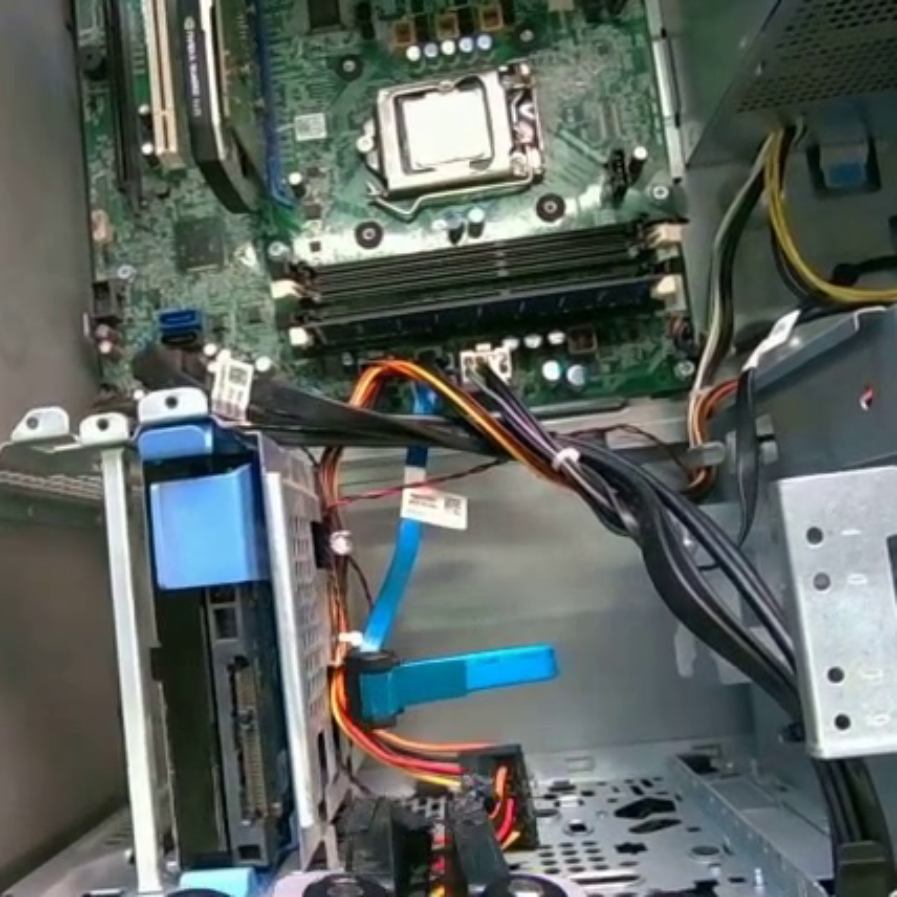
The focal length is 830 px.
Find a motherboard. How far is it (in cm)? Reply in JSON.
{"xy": [338, 183], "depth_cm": 34.8}
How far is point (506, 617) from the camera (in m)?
0.346
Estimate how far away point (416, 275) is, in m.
0.332
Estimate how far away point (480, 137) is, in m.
0.338
